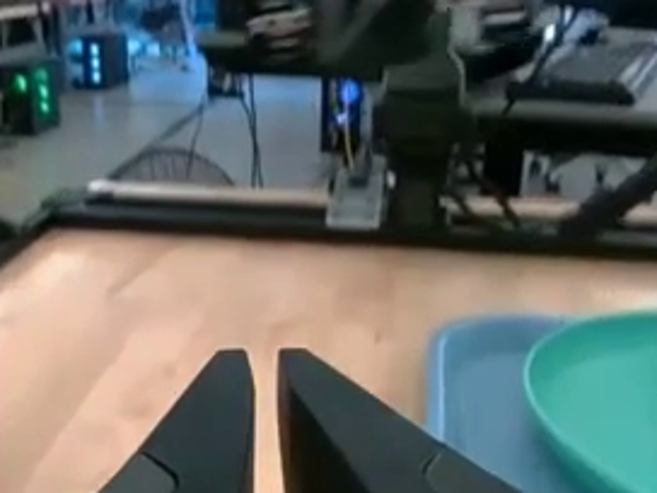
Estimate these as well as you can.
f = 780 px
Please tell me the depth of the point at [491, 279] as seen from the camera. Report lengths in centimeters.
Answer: 72.8cm.
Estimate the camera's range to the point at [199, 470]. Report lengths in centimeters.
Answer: 7.0cm.
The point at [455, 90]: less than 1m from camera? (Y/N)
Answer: Y.
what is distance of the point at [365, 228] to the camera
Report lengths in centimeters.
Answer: 79.1cm.
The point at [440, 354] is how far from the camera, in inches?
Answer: 21.7in.
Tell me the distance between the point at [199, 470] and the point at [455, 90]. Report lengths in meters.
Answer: 0.670m.
